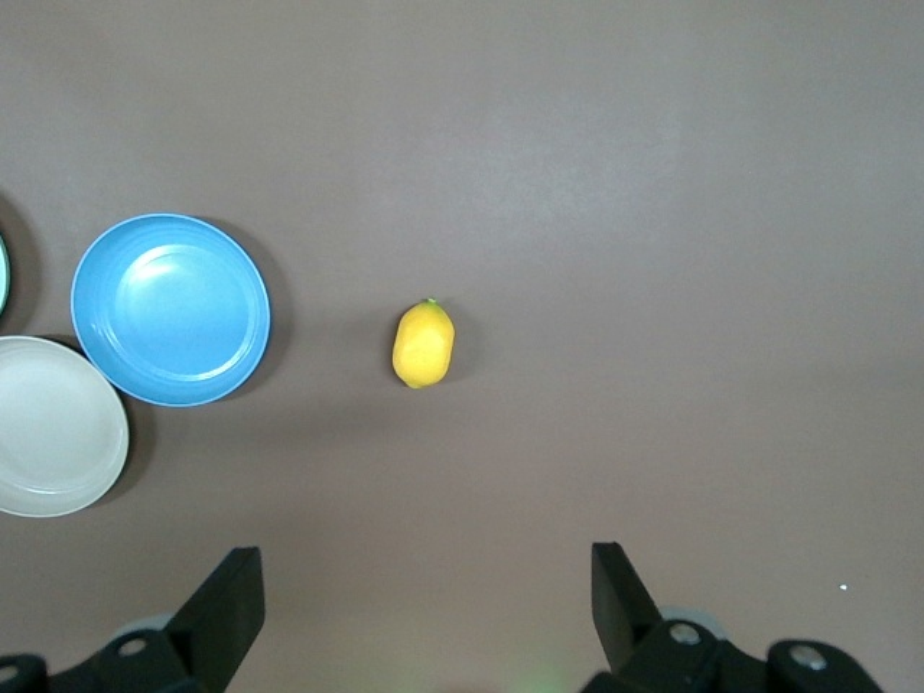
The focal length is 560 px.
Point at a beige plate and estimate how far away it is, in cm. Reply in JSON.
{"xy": [57, 426], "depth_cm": 59.0}
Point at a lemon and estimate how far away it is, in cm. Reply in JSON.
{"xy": [423, 344], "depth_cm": 52.6}
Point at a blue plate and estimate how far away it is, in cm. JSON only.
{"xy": [171, 306], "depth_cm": 57.6}
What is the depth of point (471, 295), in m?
0.593
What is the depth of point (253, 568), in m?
0.143
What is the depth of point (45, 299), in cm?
57.8
